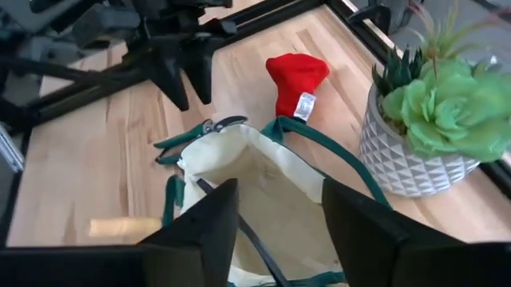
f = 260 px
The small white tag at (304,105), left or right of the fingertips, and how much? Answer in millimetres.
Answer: About 52 mm to the right, I think.
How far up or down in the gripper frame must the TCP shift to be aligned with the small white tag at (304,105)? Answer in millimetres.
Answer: Go 25 mm down.
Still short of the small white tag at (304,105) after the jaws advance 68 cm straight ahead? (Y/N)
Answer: N
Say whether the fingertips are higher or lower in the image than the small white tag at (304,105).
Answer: In the image, the fingertips appear lower than the small white tag at (304,105).
